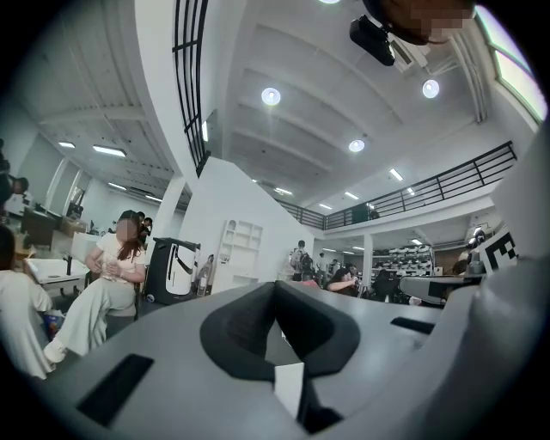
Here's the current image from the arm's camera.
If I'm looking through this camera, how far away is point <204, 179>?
3444 mm from the camera.
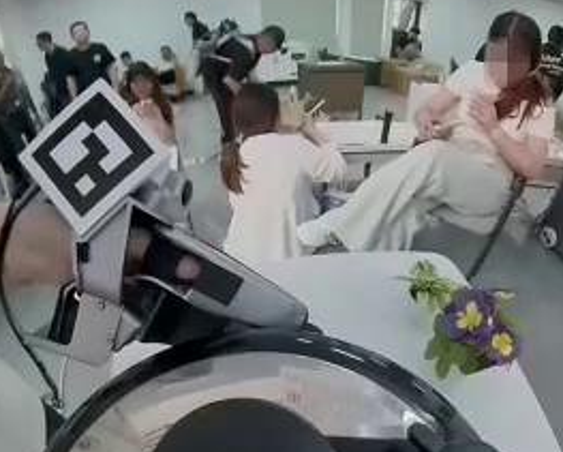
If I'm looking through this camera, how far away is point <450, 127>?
1274 mm from the camera.
